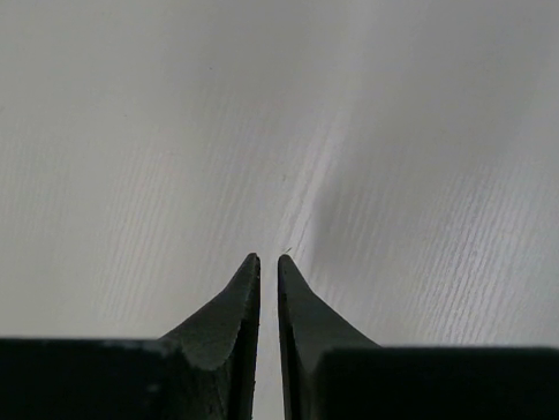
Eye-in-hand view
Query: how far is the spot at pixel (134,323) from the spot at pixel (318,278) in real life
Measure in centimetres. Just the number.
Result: 11.5
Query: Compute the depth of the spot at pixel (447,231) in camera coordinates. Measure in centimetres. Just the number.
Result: 22.7
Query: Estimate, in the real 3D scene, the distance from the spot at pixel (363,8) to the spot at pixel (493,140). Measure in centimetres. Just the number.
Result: 9.1
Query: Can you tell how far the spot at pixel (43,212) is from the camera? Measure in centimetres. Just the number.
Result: 27.3
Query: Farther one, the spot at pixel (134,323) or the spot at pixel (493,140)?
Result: spot at pixel (134,323)
